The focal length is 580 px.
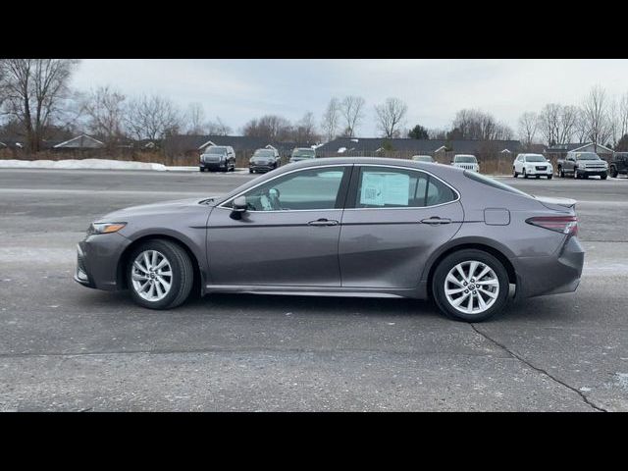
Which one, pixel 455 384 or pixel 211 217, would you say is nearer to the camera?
pixel 455 384

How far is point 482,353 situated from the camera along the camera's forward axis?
476 cm

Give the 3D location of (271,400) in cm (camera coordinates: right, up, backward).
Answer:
(-28, -107, -376)

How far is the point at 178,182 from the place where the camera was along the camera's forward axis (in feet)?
91.8

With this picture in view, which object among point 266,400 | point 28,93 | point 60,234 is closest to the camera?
point 266,400

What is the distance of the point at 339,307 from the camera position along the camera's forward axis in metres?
6.13

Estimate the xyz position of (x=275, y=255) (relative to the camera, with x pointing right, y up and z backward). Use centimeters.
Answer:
(-38, -20, -572)

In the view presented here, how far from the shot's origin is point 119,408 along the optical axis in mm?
3617

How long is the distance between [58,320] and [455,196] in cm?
403

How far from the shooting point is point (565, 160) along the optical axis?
1649 inches

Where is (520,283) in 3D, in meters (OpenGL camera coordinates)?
(2.00, -0.46, -5.62)

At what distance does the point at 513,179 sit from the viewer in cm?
3806

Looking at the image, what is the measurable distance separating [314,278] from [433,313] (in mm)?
1301

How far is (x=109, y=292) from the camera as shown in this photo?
6.65 meters

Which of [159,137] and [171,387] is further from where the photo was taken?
[159,137]

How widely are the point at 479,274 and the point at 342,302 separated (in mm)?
1512

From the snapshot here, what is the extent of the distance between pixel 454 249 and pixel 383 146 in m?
58.3

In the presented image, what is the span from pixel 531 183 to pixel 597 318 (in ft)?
92.6

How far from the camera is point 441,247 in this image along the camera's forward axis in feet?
18.4

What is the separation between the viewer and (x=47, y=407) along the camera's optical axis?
362cm

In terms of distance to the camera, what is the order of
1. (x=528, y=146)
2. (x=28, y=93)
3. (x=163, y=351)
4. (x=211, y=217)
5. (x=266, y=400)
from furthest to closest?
(x=528, y=146) > (x=28, y=93) > (x=211, y=217) > (x=163, y=351) > (x=266, y=400)

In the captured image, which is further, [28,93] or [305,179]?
[28,93]

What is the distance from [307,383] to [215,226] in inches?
89.7
